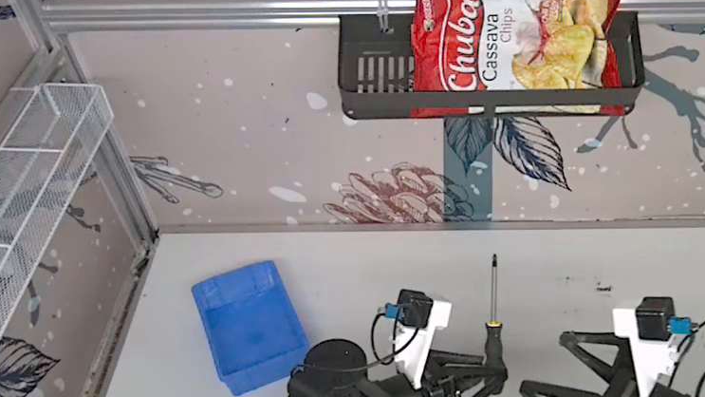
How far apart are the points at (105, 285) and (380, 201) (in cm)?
48.9
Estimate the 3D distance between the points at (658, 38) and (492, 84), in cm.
29.1
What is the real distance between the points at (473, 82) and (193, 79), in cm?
44.7
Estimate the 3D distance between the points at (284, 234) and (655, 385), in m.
0.809
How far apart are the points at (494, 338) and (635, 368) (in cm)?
16.7
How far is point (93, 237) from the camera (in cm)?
113.0
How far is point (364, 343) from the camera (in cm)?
107.0
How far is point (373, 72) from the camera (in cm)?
95.8
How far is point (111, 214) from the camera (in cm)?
118.7
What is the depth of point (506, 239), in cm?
126.4
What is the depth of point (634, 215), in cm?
127.5
